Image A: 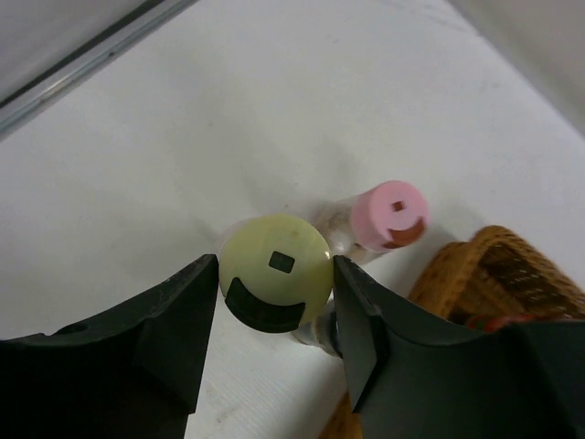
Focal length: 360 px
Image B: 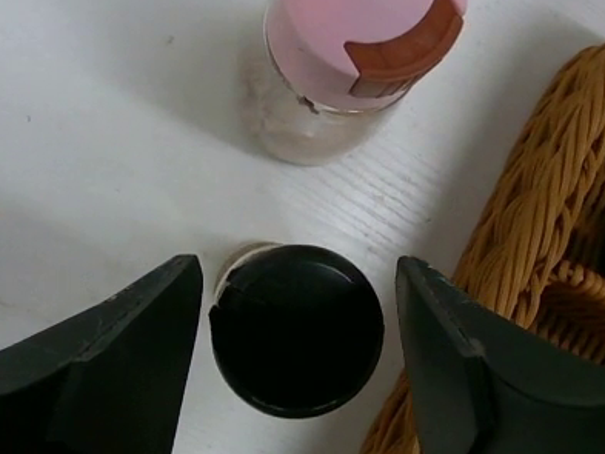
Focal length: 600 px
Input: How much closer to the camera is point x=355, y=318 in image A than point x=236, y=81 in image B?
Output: 14.2 centimetres.
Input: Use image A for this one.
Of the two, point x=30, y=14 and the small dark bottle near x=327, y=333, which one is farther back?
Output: Point x=30, y=14.
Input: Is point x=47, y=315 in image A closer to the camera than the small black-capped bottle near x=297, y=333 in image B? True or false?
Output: False.
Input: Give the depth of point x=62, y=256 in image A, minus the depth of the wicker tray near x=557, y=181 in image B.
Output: 8.4 centimetres.
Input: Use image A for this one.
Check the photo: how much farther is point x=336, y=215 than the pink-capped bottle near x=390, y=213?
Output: 6.4 centimetres.
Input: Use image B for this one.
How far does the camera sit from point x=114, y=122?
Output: 23.6 centimetres.
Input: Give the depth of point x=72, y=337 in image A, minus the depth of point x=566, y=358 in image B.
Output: -2.1 centimetres.
